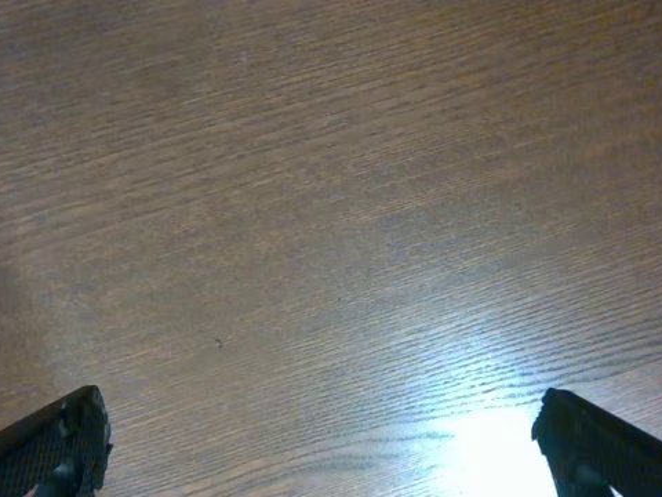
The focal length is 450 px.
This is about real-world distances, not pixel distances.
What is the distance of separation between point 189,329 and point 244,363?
3.4 cm

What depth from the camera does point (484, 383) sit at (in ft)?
0.848

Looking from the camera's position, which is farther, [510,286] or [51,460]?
[510,286]

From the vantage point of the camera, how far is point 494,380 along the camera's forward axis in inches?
10.20

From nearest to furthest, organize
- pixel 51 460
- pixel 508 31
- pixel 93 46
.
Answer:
pixel 51 460 < pixel 93 46 < pixel 508 31

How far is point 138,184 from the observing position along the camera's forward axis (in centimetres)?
21.8

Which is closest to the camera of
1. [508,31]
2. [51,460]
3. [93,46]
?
[51,460]

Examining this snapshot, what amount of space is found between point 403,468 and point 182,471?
0.124 m

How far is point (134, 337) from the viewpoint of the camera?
0.747 ft

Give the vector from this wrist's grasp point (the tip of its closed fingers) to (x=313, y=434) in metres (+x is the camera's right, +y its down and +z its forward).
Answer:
(-0.007, 0.068, 0.153)

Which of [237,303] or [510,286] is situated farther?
[510,286]

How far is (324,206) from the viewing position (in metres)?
0.233

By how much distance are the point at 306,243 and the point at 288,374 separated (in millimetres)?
72

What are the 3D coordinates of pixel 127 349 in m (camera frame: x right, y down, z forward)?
(-0.105, 0.052, 0.228)

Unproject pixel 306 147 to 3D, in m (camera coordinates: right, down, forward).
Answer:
(-0.012, -0.052, 0.227)

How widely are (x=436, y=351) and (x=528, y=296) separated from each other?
0.201 ft

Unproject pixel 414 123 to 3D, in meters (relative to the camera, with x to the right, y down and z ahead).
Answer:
(0.043, -0.065, 0.234)

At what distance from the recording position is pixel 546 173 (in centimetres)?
24.7

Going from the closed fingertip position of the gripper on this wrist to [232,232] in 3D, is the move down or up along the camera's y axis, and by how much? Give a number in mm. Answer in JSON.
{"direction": "up", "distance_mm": 43}

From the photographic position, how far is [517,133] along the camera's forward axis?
0.242 m

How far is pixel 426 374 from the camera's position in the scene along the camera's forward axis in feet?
0.829

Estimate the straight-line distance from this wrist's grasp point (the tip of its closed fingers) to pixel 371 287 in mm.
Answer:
149

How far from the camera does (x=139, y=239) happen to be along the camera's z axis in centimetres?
22.2

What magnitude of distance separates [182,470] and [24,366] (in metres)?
0.098

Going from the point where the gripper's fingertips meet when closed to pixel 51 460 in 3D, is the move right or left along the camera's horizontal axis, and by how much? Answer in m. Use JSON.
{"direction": "left", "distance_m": 0.046}

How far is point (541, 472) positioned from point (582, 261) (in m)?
0.130

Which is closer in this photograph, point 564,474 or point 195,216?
point 564,474
